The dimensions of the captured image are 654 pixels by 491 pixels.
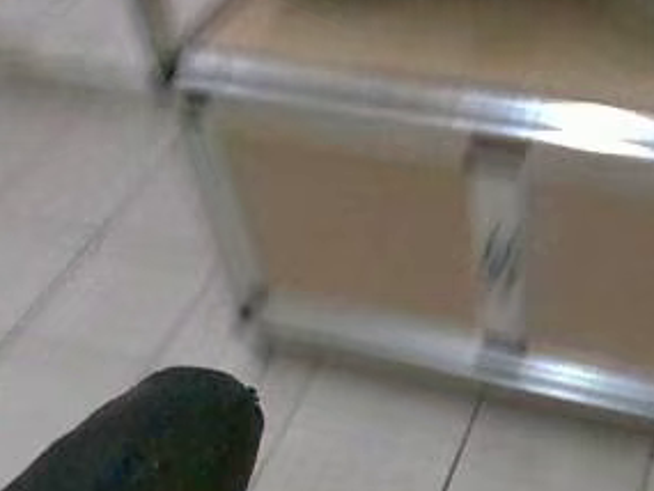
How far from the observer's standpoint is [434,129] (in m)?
0.798

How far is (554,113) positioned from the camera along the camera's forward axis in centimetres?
75.4

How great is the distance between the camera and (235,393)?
0.333 feet

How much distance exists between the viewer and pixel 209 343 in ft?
3.660

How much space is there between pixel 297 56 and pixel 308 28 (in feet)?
0.128

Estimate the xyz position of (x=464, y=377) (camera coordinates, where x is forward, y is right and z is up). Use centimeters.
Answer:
(99.1, 14.8, -14.2)

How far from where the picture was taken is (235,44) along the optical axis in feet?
2.806

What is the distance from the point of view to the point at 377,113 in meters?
0.808

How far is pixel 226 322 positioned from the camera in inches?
44.57

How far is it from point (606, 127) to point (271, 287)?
1.398ft

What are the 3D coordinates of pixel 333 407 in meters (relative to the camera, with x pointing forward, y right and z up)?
(1.041, 0.009, -0.180)

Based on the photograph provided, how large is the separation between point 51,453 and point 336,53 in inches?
30.12

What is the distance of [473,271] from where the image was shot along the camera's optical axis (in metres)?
0.882

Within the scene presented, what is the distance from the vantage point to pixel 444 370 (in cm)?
97.9

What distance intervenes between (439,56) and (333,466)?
1.453 ft

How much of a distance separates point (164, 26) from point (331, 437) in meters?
0.448

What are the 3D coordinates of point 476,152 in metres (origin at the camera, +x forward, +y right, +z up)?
(0.799, 0.129, 0.080)

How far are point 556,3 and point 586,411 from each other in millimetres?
416
